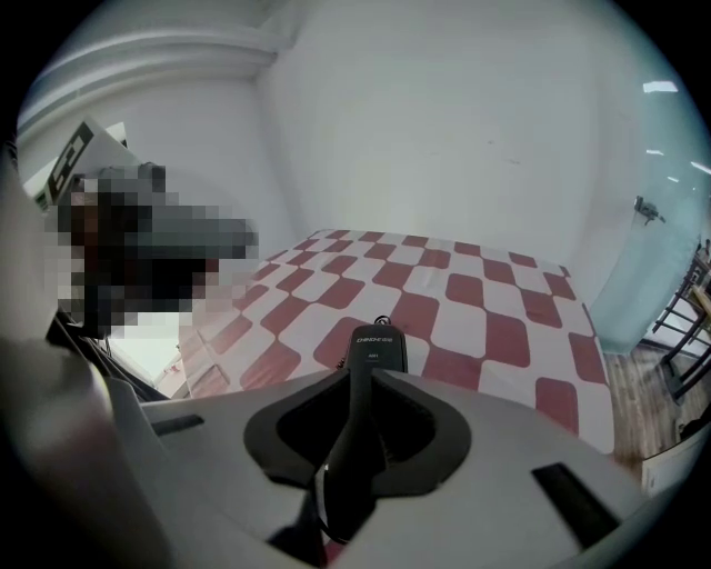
Query: closest to cam between the cloth at (478,291) and the point at (373,353)?
Result: The point at (373,353).
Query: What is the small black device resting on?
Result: The small black device is on the red-and-white checkered tabletop.
Query: Find the distance between the spot at (208,250) and the spot at (244,387).
Result: Approx. 20.0 cm.
Query: What's the distance between the cloth at (478,291) and the point at (373,353)?
Result: Approx. 23.2 cm.
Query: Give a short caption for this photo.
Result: Gripper over a red-and-white checkered table
Query: Can you tell how far the spot at (342,350) is from the camera?
Result: Approx. 21.4 cm.
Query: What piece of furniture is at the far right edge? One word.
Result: Stool
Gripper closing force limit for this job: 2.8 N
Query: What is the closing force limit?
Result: 2.8 N
